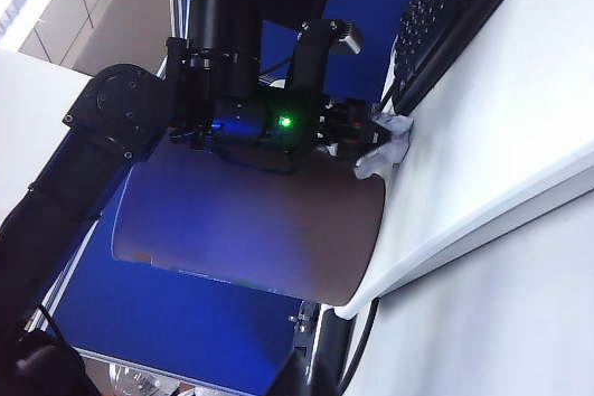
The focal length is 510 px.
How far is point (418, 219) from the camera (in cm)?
44.2
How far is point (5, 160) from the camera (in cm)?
192.2
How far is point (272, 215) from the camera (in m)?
0.52
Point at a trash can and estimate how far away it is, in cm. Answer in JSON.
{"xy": [247, 219], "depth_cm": 51.1}
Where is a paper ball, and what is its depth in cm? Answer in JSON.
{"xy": [386, 145], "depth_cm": 52.6}
